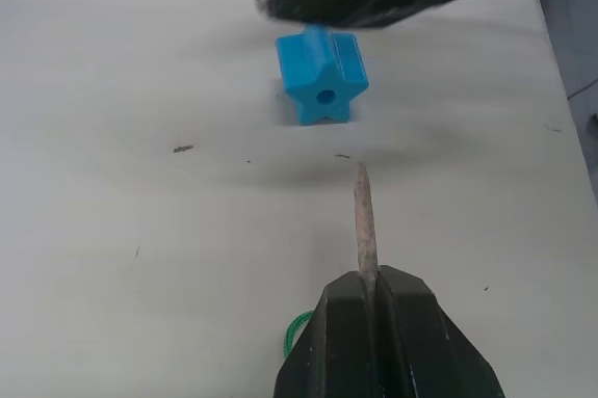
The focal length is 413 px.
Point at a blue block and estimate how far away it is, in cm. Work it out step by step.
Position in the image: (320, 89)
Edges: (282, 87), (363, 63)
Apparent size = sqrt((363 - 282)**2 + (87 - 63)**2) = 84 px
True size ~ 3.1 cm
Depth = focal length * true size / apparent size = 413 * 3.1 / 84 = 15.2 cm
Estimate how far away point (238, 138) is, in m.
0.151
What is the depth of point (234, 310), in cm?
11.9
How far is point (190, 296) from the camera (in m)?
0.120
